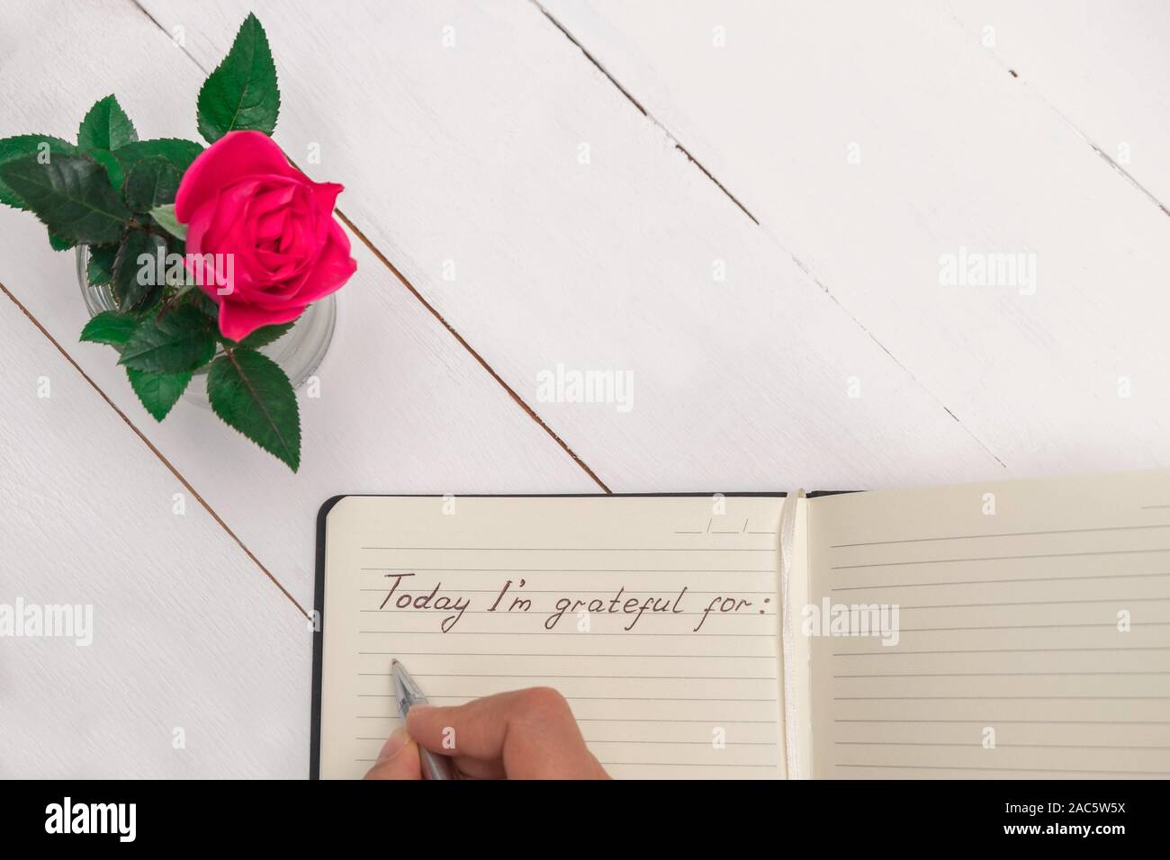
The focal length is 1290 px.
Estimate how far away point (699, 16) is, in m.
0.396
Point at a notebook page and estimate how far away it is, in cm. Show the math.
Position in the image: (562, 622)
Edges: (324, 602), (777, 644)
Size in the image = √((777 - 324)² + (644 - 602)²) = 455 px
Physical size ≈ 13.2 cm
Depth = focal length × physical size / size in the image = 1290 × 13.2 / 455 = 37.4 cm
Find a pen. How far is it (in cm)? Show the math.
Position in the image: (404, 705)
Edges: (393, 660), (441, 778)
Size in the image = √((441 - 393)² + (778 - 660)²) = 127 px
Physical size ≈ 3.6 cm
Depth = focal length × physical size / size in the image = 1290 × 3.6 / 127 = 36.6 cm
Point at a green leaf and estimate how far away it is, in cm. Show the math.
Position in the image: (241, 88)
Edges: (214, 142), (258, 22)
Size in the image = √((258 - 214)² + (142 - 22)²) = 128 px
Physical size ≈ 3.4 cm
Depth = focal length × physical size / size in the image = 1290 × 3.4 / 128 = 34.3 cm
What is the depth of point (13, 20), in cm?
39.4
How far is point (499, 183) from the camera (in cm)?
39.3
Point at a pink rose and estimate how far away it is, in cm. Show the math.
Position in the image: (261, 232)
Edges: (221, 138), (293, 318)
Size in the image = √((293 - 221)² + (318 - 138)²) = 194 px
Physical size ≈ 4.6 cm
Depth = focal length × physical size / size in the image = 1290 × 4.6 / 194 = 30.6 cm
